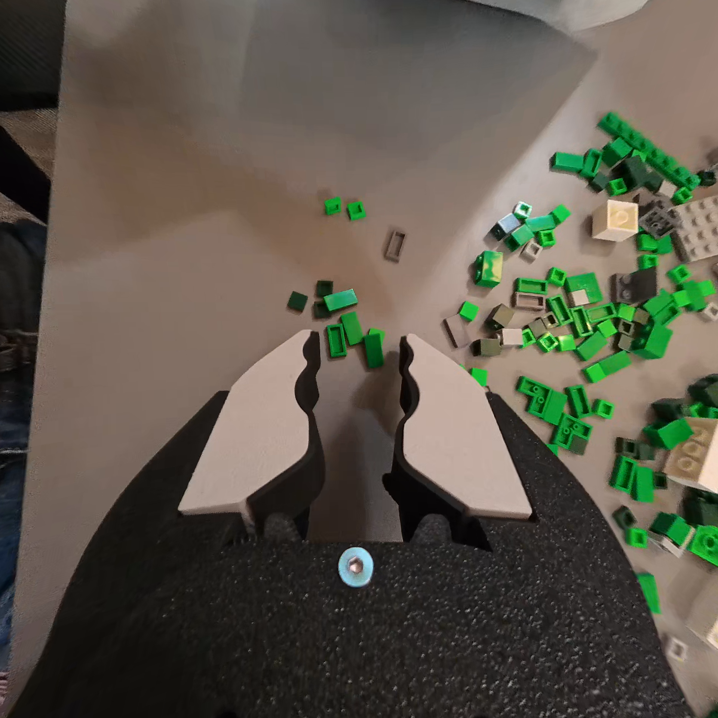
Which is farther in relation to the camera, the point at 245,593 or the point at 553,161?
the point at 553,161

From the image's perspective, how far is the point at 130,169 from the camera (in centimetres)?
15.4

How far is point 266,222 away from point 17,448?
0.214 m

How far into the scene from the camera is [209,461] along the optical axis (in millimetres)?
70

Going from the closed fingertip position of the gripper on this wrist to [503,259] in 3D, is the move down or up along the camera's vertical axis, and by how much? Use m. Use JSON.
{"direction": "up", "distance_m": 0.043}

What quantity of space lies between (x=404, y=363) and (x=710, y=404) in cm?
16.1

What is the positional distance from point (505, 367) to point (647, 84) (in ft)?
0.639

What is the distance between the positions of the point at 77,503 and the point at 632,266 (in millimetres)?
298

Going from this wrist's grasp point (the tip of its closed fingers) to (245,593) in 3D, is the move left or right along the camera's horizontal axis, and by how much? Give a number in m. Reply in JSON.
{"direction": "left", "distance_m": 0.018}

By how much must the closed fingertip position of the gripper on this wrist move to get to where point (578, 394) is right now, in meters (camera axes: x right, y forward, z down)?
(0.111, 0.009, 0.028)

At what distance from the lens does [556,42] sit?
0.587ft

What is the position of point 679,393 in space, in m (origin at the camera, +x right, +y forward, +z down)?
(0.166, 0.156, 0.018)

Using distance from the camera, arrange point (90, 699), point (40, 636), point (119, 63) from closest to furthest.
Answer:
1. point (90, 699)
2. point (40, 636)
3. point (119, 63)

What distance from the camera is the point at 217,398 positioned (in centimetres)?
9.0

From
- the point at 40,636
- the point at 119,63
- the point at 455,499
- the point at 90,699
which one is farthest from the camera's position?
the point at 119,63

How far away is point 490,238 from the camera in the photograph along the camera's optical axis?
16.1 cm

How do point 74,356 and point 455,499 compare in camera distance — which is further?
point 74,356

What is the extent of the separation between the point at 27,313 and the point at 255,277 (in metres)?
0.201

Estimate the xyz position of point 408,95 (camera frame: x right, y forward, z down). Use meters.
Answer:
(0.028, 0.169, -0.148)

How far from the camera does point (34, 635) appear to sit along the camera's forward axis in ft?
0.414

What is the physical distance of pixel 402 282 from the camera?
15.6 cm

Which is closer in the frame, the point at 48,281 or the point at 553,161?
the point at 48,281

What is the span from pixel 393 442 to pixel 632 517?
0.118 m

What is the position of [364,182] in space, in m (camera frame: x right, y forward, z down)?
(0.003, 0.161, -0.095)

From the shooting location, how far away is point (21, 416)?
0.199m

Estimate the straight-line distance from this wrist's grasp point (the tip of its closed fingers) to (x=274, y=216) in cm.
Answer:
7.9

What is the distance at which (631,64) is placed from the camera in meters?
0.180
